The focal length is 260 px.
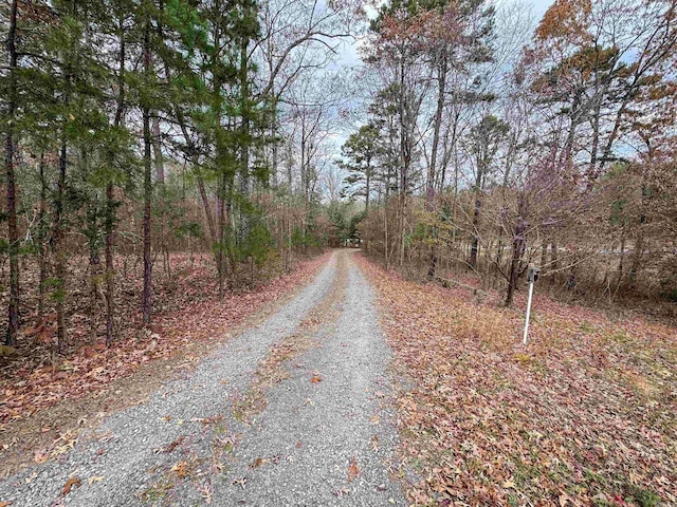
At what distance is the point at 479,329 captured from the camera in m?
5.73

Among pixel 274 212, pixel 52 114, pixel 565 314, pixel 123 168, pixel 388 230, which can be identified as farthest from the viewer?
pixel 388 230

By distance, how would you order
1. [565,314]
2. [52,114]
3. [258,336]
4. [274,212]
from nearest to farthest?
[52,114] < [258,336] < [565,314] < [274,212]

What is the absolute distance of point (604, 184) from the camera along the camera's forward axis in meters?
8.76

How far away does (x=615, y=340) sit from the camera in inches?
237

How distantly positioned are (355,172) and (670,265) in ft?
68.3

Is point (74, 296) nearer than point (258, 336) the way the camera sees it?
No

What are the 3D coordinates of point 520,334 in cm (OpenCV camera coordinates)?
(420, 186, 591)

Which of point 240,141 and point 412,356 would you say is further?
point 240,141

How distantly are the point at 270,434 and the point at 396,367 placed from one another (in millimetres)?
2296

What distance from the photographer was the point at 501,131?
11.5m

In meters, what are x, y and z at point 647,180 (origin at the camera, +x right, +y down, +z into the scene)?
(10.93, -2.60, 9.07)

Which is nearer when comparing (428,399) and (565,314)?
(428,399)

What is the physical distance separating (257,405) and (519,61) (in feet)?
45.9

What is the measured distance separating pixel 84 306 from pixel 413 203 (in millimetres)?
12854

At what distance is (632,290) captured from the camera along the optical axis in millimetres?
11070

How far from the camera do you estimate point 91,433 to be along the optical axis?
110 inches

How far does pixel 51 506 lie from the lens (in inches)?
79.1

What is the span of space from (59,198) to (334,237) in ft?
104

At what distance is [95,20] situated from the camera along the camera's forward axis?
427 cm

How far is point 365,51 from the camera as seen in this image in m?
11.6

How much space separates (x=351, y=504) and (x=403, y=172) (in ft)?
42.7

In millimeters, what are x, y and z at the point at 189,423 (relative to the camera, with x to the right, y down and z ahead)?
(-1722, 1967, 2977)
